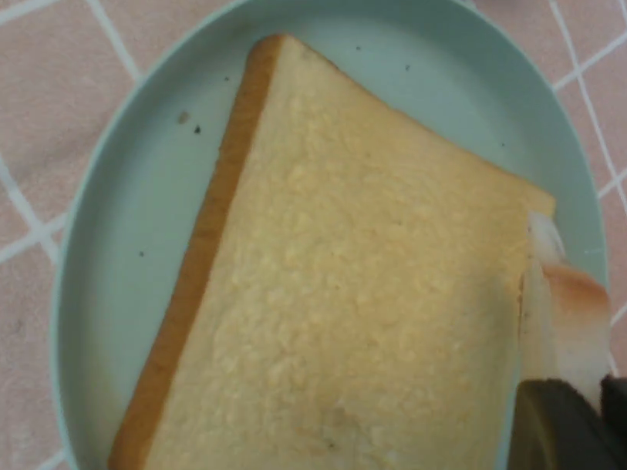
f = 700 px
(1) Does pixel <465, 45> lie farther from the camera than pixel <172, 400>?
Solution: yes
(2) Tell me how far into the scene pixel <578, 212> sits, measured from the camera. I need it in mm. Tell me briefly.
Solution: The camera is 263 millimetres from pixel <578, 212>.
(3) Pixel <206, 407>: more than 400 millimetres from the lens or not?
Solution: no
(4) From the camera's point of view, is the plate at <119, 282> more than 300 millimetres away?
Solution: no
